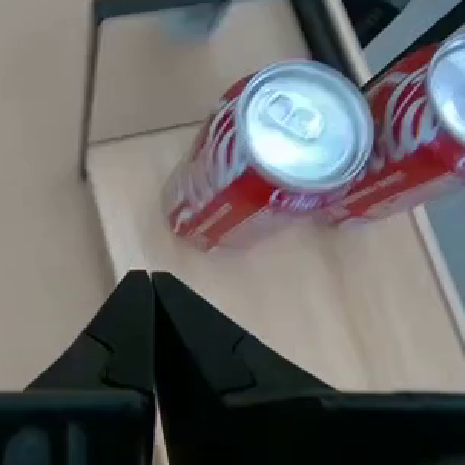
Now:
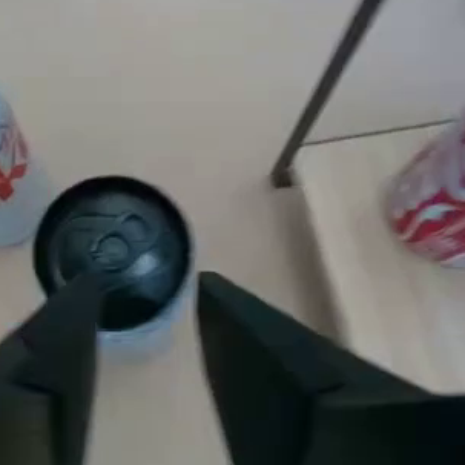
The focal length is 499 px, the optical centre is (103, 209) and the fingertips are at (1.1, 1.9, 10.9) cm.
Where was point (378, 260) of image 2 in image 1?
[159, 250]
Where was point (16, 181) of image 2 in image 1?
out of view
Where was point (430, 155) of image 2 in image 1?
[182, 163]
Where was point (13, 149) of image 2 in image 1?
out of view
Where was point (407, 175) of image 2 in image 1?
[172, 178]
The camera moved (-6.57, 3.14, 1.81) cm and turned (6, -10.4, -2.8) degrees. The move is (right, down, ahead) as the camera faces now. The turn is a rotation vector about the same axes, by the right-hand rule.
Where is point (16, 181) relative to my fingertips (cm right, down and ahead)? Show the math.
In image 1: out of view, so can't triangulate
Depth by eye ≈ 26.4 cm
Right of the camera = (x - centre x) × depth / focal length = (16 - 103) × 26.4 / 499 = -4.6 cm
Down from the camera = (y - centre y) × depth / focal length = (181 - 209) × 26.4 / 499 = -1.5 cm
From the fingertips = (right, down, depth) - fingertips = (-4.6, -1.5, 26.4) - (1.1, 1.9, 10.9) = (-5.7, -3.4, 15.5) cm
Between the fingers? no
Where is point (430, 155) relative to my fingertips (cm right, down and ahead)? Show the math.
In image 1: (182, 163)
Lens distortion: small
Corrected for the turn = (182, 163) rotated by (-6, 10.4, 2.8) degrees = (279, 221)
Parallax in x = 279 - 430 = -151 px
Pixels from centre = 279 - 103 = 176 px
Depth = (focal length × move right - pixels from centre × move ahead) / parallax = (499 × (-6.57) - 176 × 1.81) / (-151) = (-3278.43 - 318.56) / (-151) = -3596.99 / (-151) = 23.8 cm
Right of the camera = (x - centre x) × depth / focal length = (430 - 103) × 23.8 / 499 = 15.6 cm
Down from the camera = (y - centre y) × depth / focal length = (155 - 209) × 23.8 / 499 = -2.6 cm
From the fingertips = (right, down, depth) - fingertips = (15.6, -2.6, 23.8) - (1.1, 1.9, 10.9) = (14.5, -4.5, 12.9) cm
Between the fingers? no
